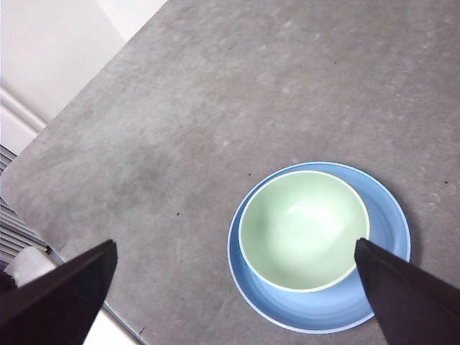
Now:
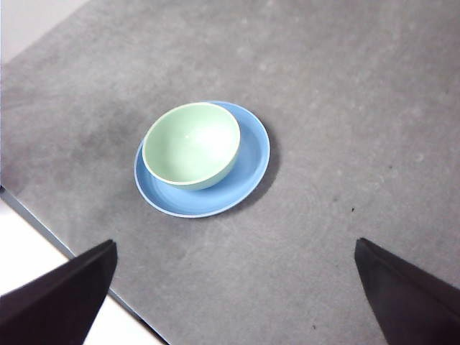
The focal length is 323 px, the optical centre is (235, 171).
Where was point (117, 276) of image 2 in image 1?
[154, 332]
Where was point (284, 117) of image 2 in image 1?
[314, 140]
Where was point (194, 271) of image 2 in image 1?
[233, 323]
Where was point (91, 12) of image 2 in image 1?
[119, 64]
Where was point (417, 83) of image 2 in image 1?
out of view
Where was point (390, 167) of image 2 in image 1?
[446, 182]
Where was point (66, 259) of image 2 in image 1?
[105, 316]
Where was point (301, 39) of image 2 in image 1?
[324, 55]
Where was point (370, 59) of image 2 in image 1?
[404, 63]
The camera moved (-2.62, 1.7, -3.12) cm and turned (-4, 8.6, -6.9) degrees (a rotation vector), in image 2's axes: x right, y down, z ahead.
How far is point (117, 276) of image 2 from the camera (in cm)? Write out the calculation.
Match in image 1: (154, 332)
Lens distortion: small
With the camera's turn undone = (154, 332) rotated by (4, -8.6, 6.9) degrees = (85, 299)
Parallax in x = 85 − 117 = -32 px
Pixels from centre = 85 − 235 = -150 px
Depth = (focal length × move right − pixels from centre × move ahead) ÷ parallax = (323 × (-2.62) − (-150) × (-3.12)) ÷ (-32) = (-846.26 − 468) ÷ (-32) = -1314.26 ÷ (-32) = 41.1 cm
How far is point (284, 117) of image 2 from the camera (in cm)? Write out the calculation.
Match in image 1: (314, 140)
Lens distortion: small
With the camera's turn undone = (314, 140) rotated by (4, -8.6, 6.9) degrees = (269, 125)
Parallax in x = 269 − 284 = -15 px
Pixels from centre = 269 − 235 = 34 px
Depth = (focal length × move right − pixels from centre × move ahead) ÷ parallax = (323 × (-2.62) − 34 × (-3.12)) ÷ (-15) = (-846.26 − (-106.08)) ÷ (-15) = -740.18 ÷ (-15) = 49.3 cm
